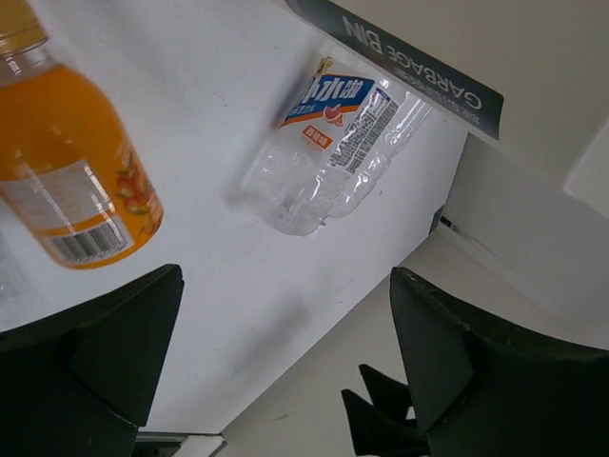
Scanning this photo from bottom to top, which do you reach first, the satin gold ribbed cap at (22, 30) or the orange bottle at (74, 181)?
the orange bottle
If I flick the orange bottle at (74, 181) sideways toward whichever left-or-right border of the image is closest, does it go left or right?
left
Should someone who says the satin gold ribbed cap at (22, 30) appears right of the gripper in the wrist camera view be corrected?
yes
